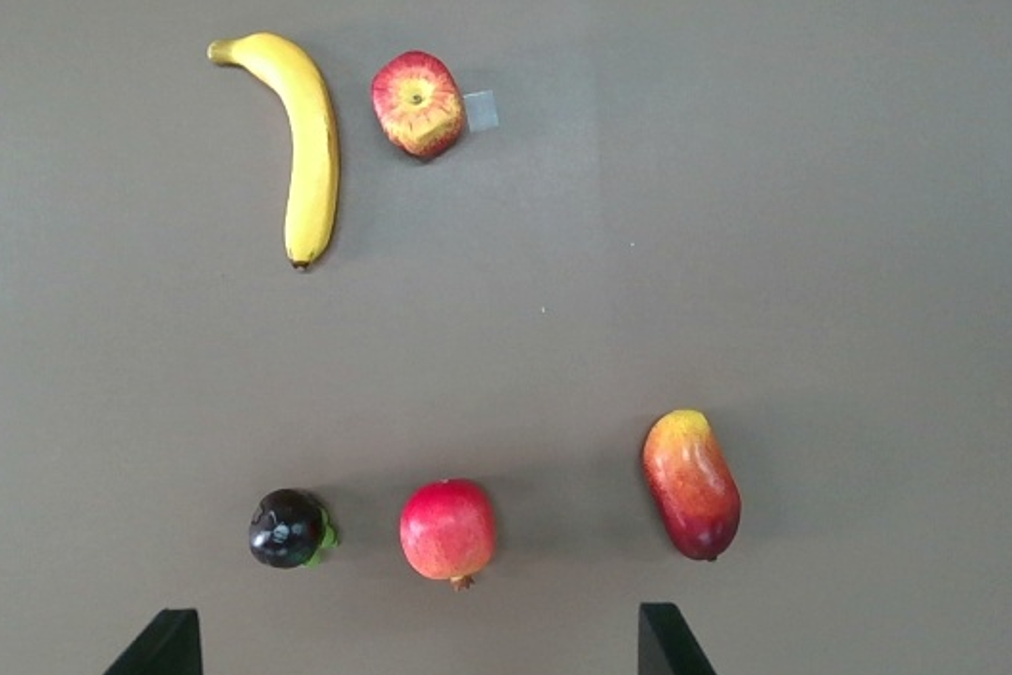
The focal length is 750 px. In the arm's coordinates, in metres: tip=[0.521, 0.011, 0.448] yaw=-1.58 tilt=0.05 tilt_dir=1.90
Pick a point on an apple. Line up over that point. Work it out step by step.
Apple: pixel (418, 104)
Spot straight below the gripper: (484, 359)
Error right in the picture ~ -0.042 m
Error up in the picture ~ 0.195 m
Picture right, in the arm's axes = (cos(yaw), sin(yaw)) = (cos(-1.58), sin(-1.58)) = (-0.009, -1.000)
Picture up, in the arm's axes = (-sin(yaw), cos(yaw)) = (1.000, -0.009)
Move = error right * picture right + error up * picture up = -0.042 * (-0.009, -1.000) + 0.195 * (1.000, -0.009) = (0.195, 0.040) m
Target = tip + move = (0.521, 0.011) + (0.195, 0.040) = (0.716, 0.051) m
Distance to move = sqrt(0.195**2 + 0.040**2) = 0.199 m
Lined up before the move (within 0.02 m)? 0.199 >= 0.02, so no
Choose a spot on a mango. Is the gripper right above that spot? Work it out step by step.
Mango: pixel (690, 486)
Spot straight below the gripper: (484, 359)
Error right in the picture ~ 0.158 m
Error up in the picture ~ -0.095 m
Picture right, in the arm's axes = (cos(yaw), sin(yaw)) = (cos(-1.58), sin(-1.58)) = (-0.009, -1.000)
Picture up, in the arm's axes = (-sin(yaw), cos(yaw)) = (1.000, -0.009)
Move = error right * picture right + error up * picture up = 0.158 * (-0.009, -1.000) + (-0.095) * (1.000, -0.009) = (-0.096, -0.157) m
Target = tip + move = (0.521, 0.011) + (-0.096, -0.157) = (0.425, -0.146) m
Distance to move = sqrt((-0.096)**2 + (-0.157)**2) = 0.184 m
Lined up (within 0.02 m)? 0.184 >= 0.02, so no
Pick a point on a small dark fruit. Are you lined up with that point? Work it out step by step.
Small dark fruit: pixel (290, 528)
Spot straight below the gripper: (484, 359)
Error right in the picture ~ -0.153 m
Error up in the picture ~ -0.123 m
Picture right, in the arm's axes = (cos(yaw), sin(yaw)) = (cos(-1.58), sin(-1.58)) = (-0.009, -1.000)
Picture up, in the arm's axes = (-sin(yaw), cos(yaw)) = (1.000, -0.009)
Move = error right * picture right + error up * picture up = -0.153 * (-0.009, -1.000) + (-0.123) * (1.000, -0.009) = (-0.122, 0.154) m
Target = tip + move = (0.521, 0.011) + (-0.122, 0.154) = (0.399, 0.165) m
Distance to move = sqrt((-0.122)**2 + 0.154**2) = 0.196 m
Lined up (within 0.02 m)? 0.196 >= 0.02, so no
